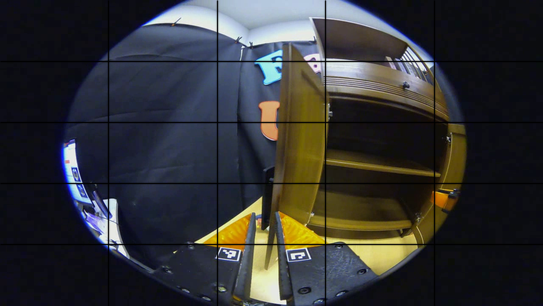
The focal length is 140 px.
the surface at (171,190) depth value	57 cm.
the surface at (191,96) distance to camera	57 cm.
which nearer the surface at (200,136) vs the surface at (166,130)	The surface at (166,130).
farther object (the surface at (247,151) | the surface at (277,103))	The surface at (247,151).
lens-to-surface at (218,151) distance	77 cm.
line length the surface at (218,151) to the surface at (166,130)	34 cm.
